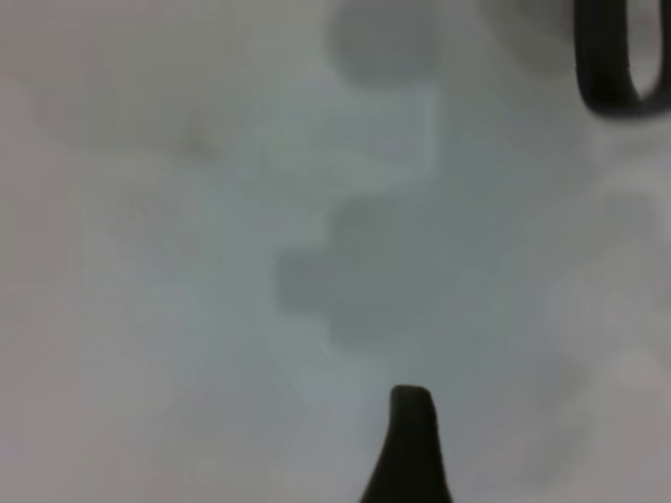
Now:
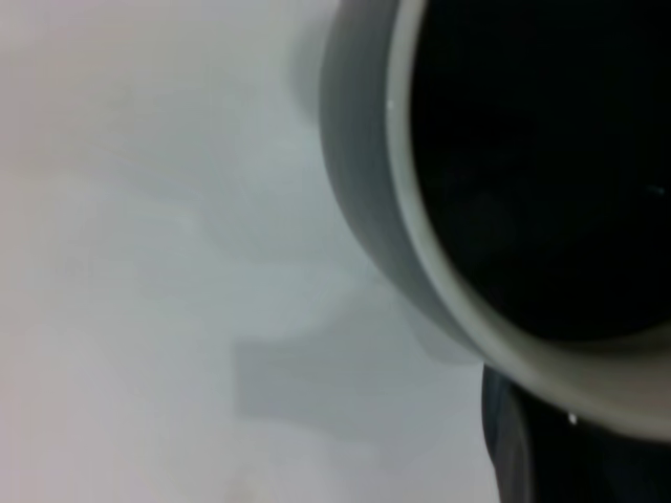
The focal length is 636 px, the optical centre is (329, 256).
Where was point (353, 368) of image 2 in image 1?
[277, 28]
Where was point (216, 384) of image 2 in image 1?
[167, 68]
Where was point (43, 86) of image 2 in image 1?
out of view
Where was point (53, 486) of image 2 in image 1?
[61, 187]
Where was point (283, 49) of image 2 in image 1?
out of view
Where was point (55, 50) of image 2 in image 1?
out of view
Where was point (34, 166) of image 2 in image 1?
out of view
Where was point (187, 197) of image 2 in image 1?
out of view
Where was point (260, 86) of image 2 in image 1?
out of view
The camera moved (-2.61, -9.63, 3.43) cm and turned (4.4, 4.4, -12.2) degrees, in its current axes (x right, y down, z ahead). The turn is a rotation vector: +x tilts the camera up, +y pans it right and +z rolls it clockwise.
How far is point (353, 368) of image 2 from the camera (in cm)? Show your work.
Same point in image 1: (277, 28)
Lens distortion: small
Without the rotation = (277, 28) rotated by (-4.4, -4.4, 12.2) degrees = (273, 69)
Shift in y = 69 - 368 = -299 px
Pixels from centre = 69 - 256 = -187 px
Depth = (focal length * move down - pixels from centre * move ahead) / shift = (636 * (-9.63) - (-187) * 3.43) / (-299) = (-6124.68 - (-641.41)) / (-299) = -5483.27 / (-299) = 18.3 cm
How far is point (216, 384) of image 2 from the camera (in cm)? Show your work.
Same point in image 1: (167, 68)
Lens distortion: small
Without the rotation = (167, 68) rotated by (-4.4, -4.4, 12.2) degrees = (157, 82)
Shift in y = 82 - 384 = -302 px
Pixels from centre = 82 - 256 = -174 px
Depth = (focal length * move down - pixels from centre * move ahead) / shift = (636 * (-9.63) - (-174) * 3.43) / (-302) = (-6124.68 - (-596.82)) / (-302) = -5527.86 / (-302) = 18.3 cm
